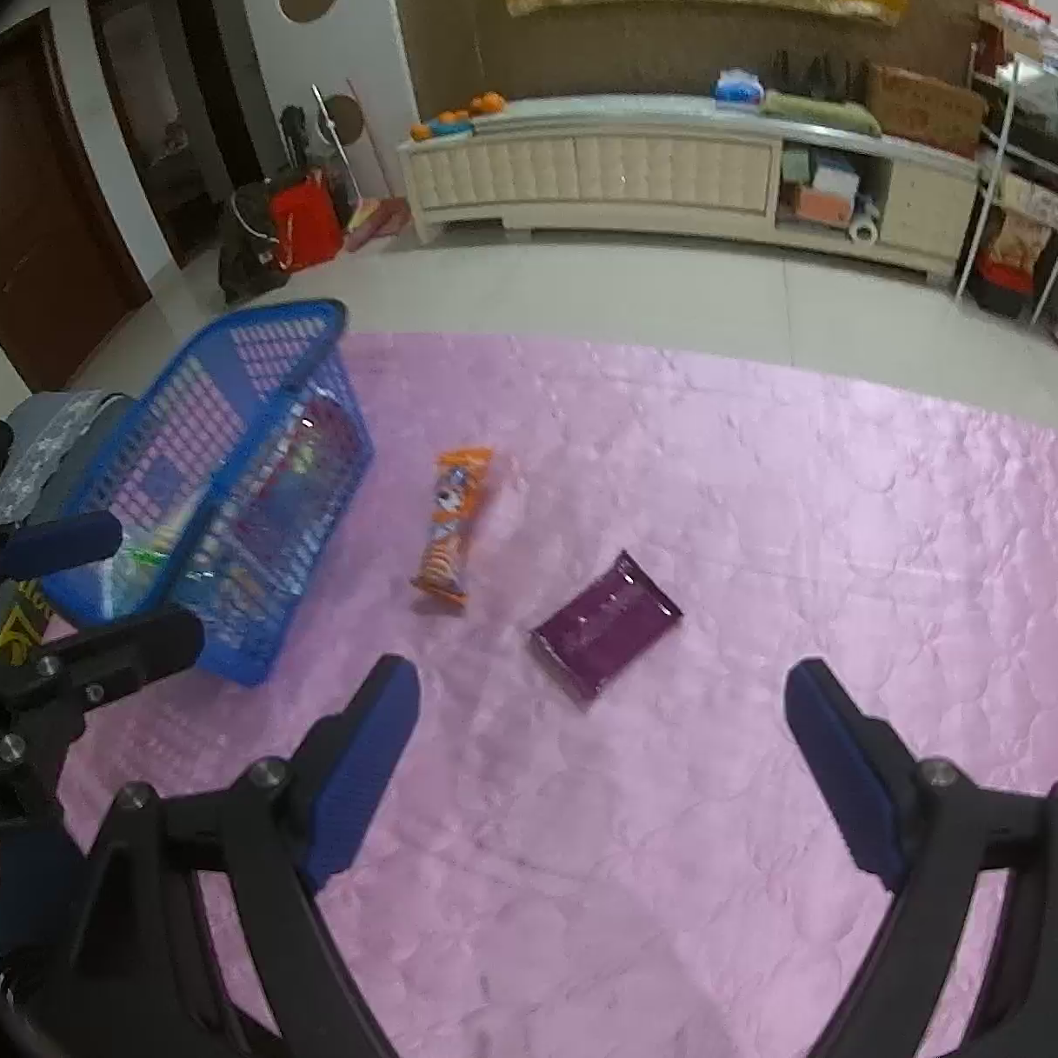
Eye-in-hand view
farther from camera (the long cream cabinet vs the pink quilted cloth) ... the long cream cabinet
width (the purple packet at (606, 622)) ... 0.049 m
the purple packet at (606, 622) major axis length ... 0.079 m
Euclidean the long cream cabinet at (687, 176)–the orange snack packet at (454, 529) ... 1.358 m
the purple packet at (606, 622) depth ... 0.298 m
